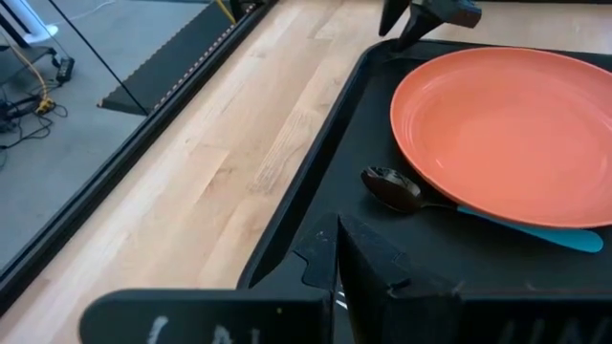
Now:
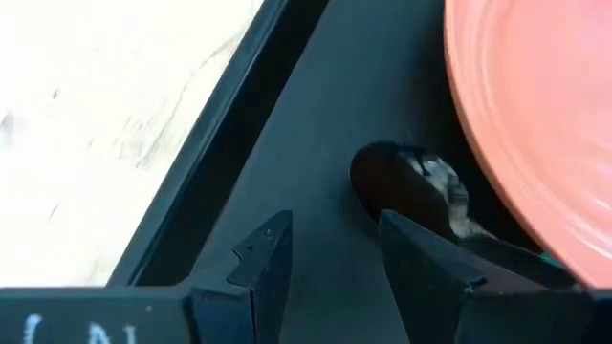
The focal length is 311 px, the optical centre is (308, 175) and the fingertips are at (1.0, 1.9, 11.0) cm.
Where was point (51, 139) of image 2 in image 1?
[229, 188]
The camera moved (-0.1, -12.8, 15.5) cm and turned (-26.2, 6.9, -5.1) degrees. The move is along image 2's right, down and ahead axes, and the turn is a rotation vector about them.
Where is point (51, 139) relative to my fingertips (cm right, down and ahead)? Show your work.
Same point in image 1: (229, 188)
Lens distortion: small
Corrected for the turn = (229, 188) rotated by (26.2, -6.9, 5.1) degrees = (183, 25)
Shift in x = 183 - 51 = 132 px
Pixels from centre = 183 - 308 = -125 px
Depth = (focal length * move right - pixels from centre * move ahead) / shift = (311 * (-0.1) - (-125) * 15.5) / 132 = (-31.1 - (-1937.5)) / 132 = 1906.4 / 132 = 14.4 cm
Right of the camera ≈ -12.1 cm
Down from the camera ≈ -1.7 cm
Offset = (right, down, depth) - fingertips = (-12.1, -1.7, 14.4) - (1.0, 1.9, 11.0) = (-13.1, -3.6, 3.4) cm
Between the fingers? no
